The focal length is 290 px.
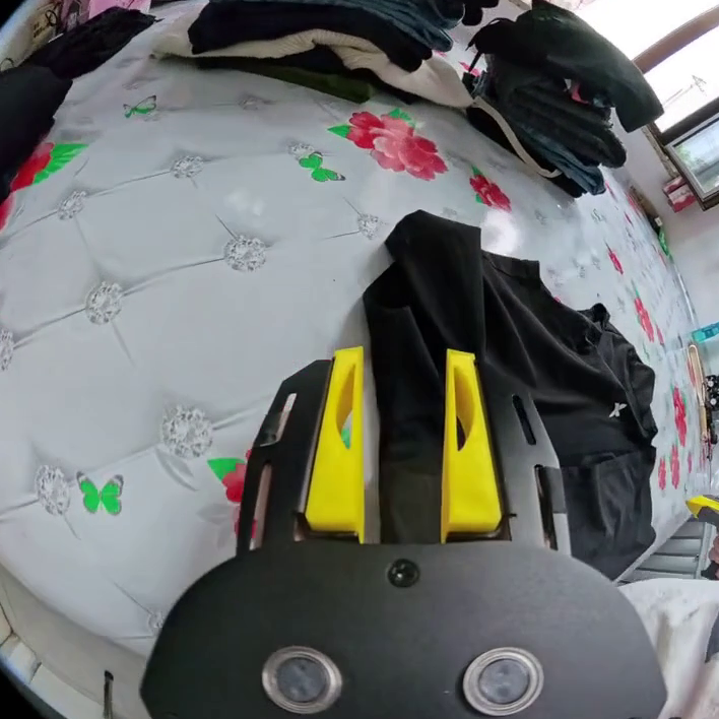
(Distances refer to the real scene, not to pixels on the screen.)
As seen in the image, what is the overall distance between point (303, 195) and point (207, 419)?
219 mm

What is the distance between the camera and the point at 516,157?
18.50 inches

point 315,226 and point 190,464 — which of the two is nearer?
point 190,464

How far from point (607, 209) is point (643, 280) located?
0.966 feet

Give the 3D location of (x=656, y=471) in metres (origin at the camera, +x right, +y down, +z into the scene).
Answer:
(0.640, 0.262, 0.374)

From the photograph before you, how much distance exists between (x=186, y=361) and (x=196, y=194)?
0.511 ft

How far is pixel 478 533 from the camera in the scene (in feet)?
0.193

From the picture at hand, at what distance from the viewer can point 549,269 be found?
14.75 inches

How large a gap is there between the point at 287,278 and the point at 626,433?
52.5 centimetres

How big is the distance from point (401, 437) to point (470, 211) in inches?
12.27

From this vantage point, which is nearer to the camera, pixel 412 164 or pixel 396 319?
pixel 396 319

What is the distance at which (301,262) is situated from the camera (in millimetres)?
238

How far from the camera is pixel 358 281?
25.1 centimetres

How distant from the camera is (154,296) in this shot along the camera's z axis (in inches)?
7.52

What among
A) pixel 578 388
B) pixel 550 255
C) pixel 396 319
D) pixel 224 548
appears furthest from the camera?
pixel 550 255

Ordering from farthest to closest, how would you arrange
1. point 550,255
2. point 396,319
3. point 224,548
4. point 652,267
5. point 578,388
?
point 652,267 → point 550,255 → point 578,388 → point 396,319 → point 224,548

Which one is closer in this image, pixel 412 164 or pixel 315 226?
pixel 315 226

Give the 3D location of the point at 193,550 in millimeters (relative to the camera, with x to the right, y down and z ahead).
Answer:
(-119, 128, 154)

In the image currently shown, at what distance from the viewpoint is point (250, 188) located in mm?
240

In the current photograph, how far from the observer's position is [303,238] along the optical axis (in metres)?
0.245

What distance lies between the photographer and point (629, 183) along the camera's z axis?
3.898ft

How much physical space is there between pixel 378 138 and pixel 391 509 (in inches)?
16.93

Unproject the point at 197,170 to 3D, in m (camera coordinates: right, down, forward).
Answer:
(-0.168, -0.181, 0.226)
